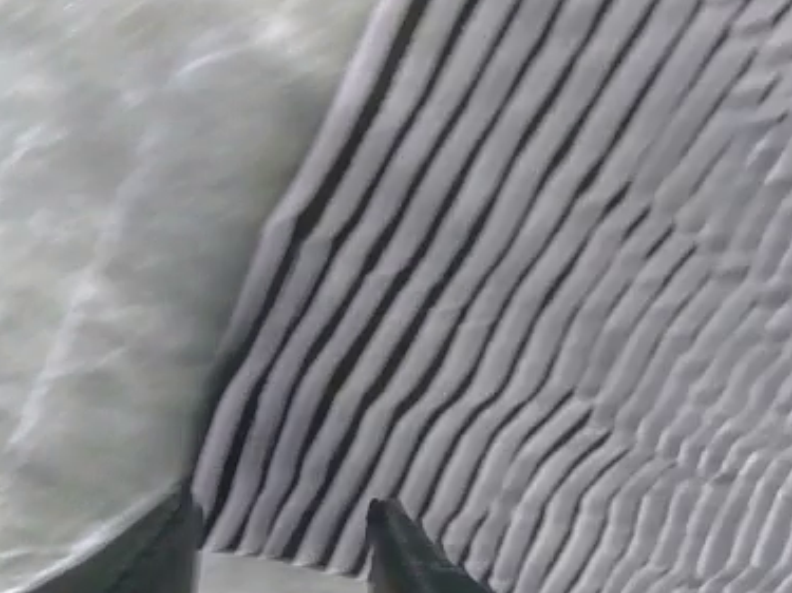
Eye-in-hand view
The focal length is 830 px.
* **finger-to-striped cloth at pixel (619, 288) gap:** 0.117 meters
